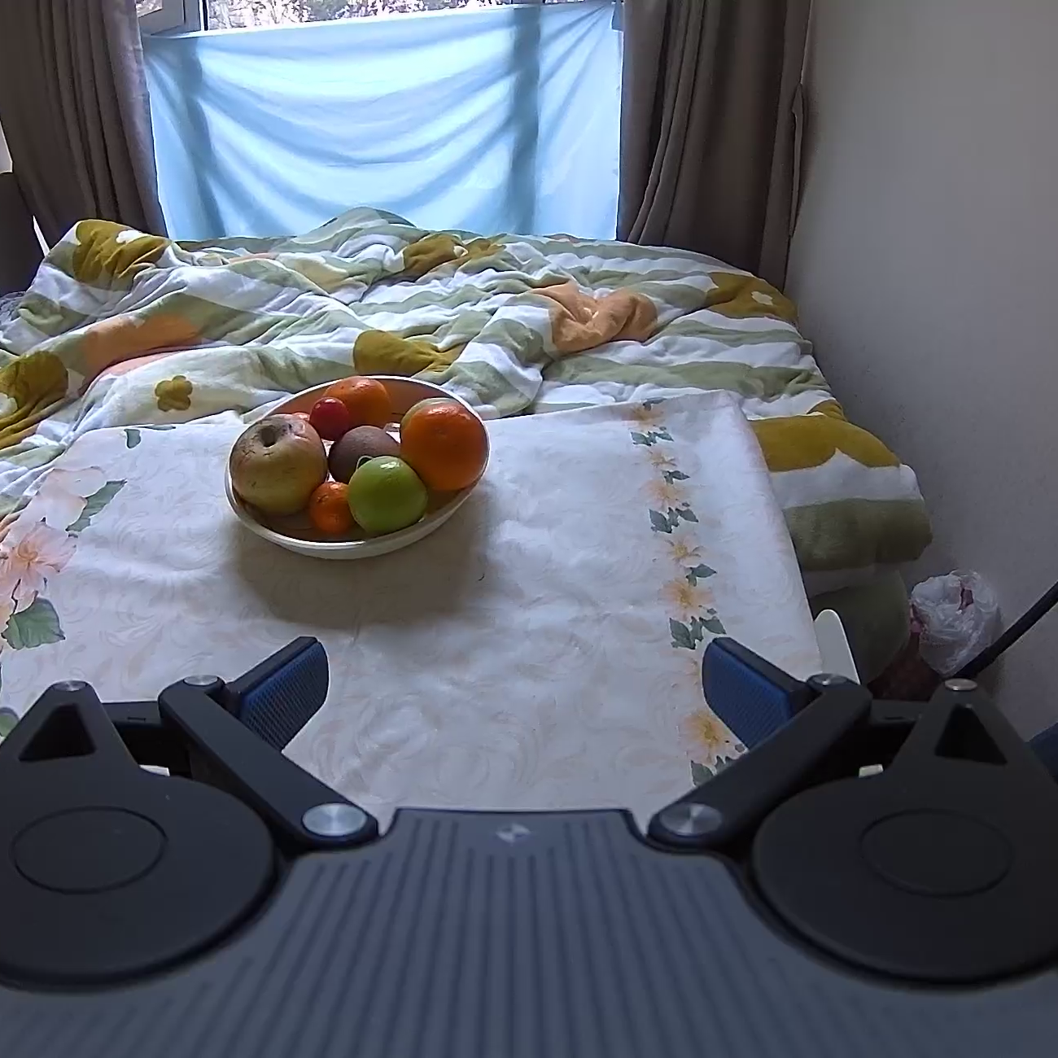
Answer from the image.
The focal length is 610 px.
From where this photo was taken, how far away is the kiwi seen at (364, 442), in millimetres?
421 mm
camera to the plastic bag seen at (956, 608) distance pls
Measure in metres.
0.67 m
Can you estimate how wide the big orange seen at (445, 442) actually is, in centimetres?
6 cm
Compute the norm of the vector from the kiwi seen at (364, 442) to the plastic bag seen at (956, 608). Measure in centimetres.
79 cm
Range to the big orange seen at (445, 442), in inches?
15 in
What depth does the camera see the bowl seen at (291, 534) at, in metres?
0.40 m
